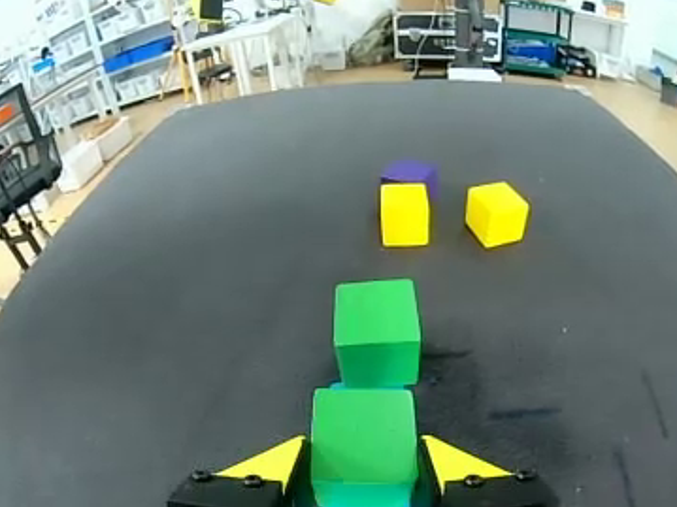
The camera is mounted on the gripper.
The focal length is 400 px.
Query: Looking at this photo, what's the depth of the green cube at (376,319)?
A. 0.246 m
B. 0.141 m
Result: B
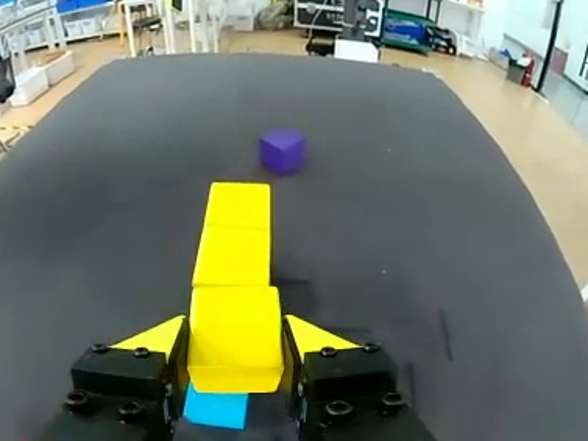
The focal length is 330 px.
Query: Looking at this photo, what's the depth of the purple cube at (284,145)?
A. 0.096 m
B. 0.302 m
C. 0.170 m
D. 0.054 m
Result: B
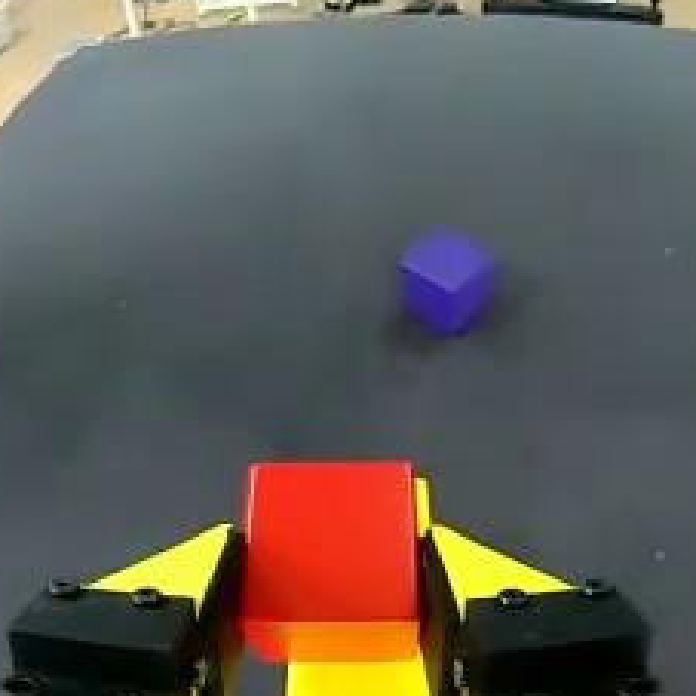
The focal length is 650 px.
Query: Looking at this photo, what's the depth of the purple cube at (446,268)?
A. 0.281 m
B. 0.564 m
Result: A
